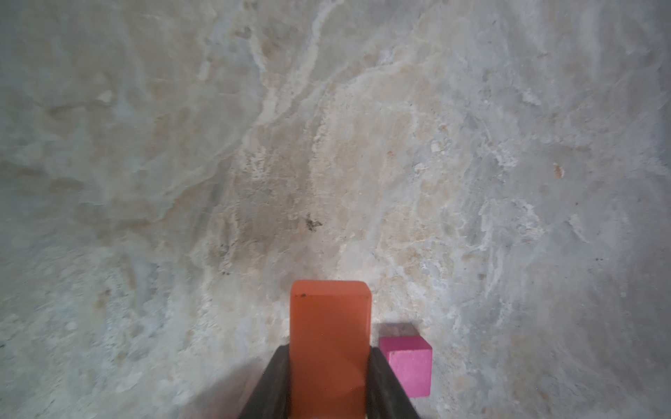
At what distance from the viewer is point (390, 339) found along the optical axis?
152 mm

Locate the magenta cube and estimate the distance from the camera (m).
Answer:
[408, 366], 0.141 m

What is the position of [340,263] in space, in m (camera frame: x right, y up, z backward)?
(0.009, -0.024, -0.146)

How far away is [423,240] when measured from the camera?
5.97 inches

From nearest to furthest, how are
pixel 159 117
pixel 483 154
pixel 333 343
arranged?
pixel 333 343
pixel 159 117
pixel 483 154

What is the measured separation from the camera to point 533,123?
15.4 cm

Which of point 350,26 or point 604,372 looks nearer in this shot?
point 350,26

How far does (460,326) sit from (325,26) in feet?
0.640

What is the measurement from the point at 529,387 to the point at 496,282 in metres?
0.081

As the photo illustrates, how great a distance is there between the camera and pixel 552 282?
0.166 m

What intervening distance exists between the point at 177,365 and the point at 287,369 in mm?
98

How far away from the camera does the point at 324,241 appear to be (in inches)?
5.68

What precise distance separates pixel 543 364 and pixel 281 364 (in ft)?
0.662

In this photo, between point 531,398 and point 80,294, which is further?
point 531,398

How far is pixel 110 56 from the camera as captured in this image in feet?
0.403

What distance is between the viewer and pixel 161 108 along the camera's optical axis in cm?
12.8

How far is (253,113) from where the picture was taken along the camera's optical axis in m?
0.133

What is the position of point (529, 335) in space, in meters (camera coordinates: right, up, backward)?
(0.145, -0.076, -0.167)
